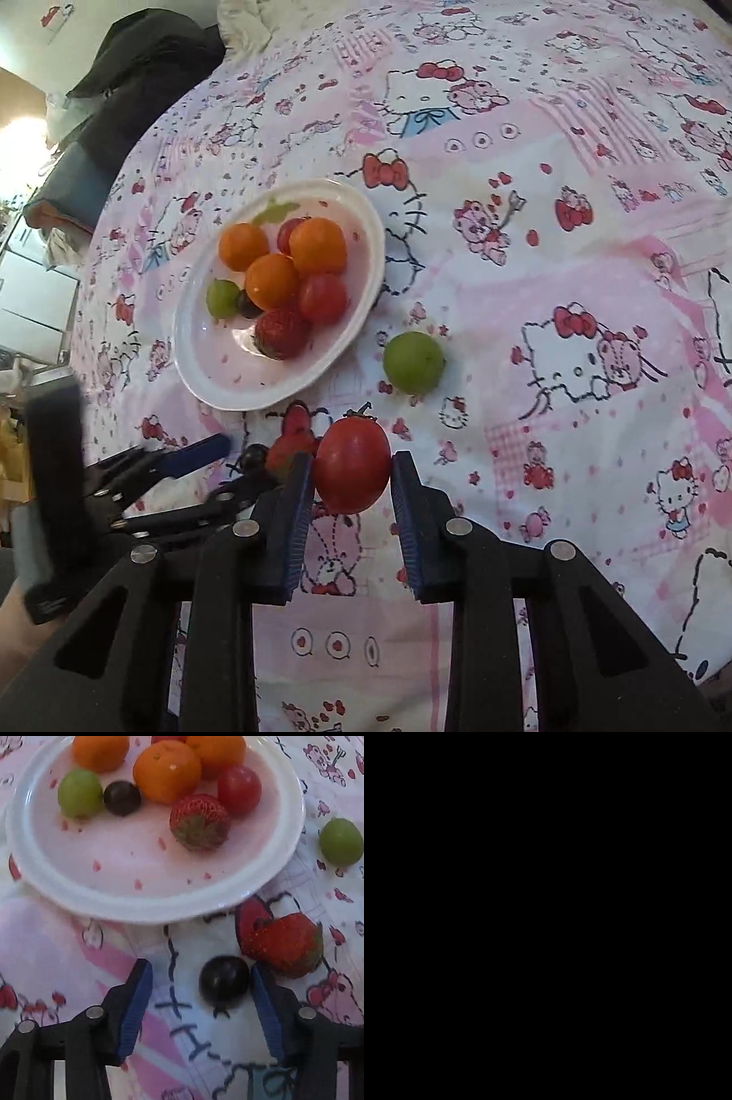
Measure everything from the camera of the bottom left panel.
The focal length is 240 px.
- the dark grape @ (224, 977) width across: 1.1 inches
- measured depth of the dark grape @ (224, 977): 4.3 inches
